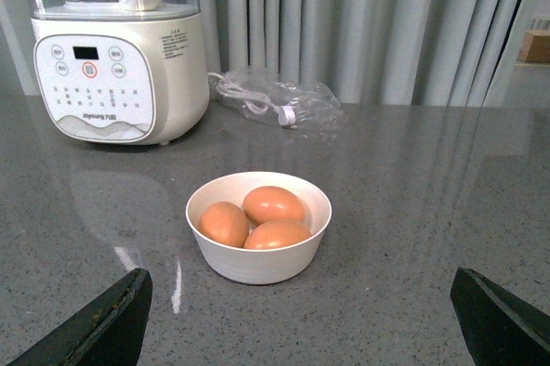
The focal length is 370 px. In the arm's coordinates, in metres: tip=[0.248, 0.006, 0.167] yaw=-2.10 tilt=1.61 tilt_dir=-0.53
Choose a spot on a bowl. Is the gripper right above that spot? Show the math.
Bowl: pixel (245, 265)
Going straight down, the gripper lands: below the picture
Gap right in the picture ≈ -0.024 m
Gap up in the picture ≈ 0.133 m
Picture right, in the arm's axes = (cos(yaw), sin(yaw)) = (cos(-2.10), sin(-2.10)) = (-0.505, -0.863)
Picture up, in the arm's axes = (-sin(yaw), cos(yaw)) = (0.863, -0.505)
Move = gap right · picture right + gap up · picture up = -0.024 · (-0.505, -0.863) + 0.133 · (0.863, -0.505) = (0.127, -0.046) m
New position = tip + move = (0.248, 0.006) + (0.127, -0.046) = (0.375, -0.040) m
Length of the move = √(0.127² + (-0.046)²) = 0.135 m
Lined up (within 0.02 m)? 0.135 ≥ 0.02, so no
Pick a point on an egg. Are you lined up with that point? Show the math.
Egg: pixel (270, 203)
Going straight down, the gripper lands: below the picture
Gap right in the picture ≈ -0.006 m
Gap up in the picture ≈ 0.204 m
Picture right, in the arm's axes = (cos(yaw), sin(yaw)) = (cos(-2.10), sin(-2.10)) = (-0.505, -0.863)
Picture up, in the arm's axes = (-sin(yaw), cos(yaw)) = (0.863, -0.505)
Move = gap right · picture right + gap up · picture up = -0.006 · (-0.505, -0.863) + 0.204 · (0.863, -0.505) = (0.179, -0.098) m
New position = tip + move = (0.248, 0.006) + (0.179, -0.098) = (0.427, -0.092) m
Length of the move = √(0.179² + (-0.098)²) = 0.204 m
Lined up (within 0.02 m)? 0.204 ≥ 0.02, so no
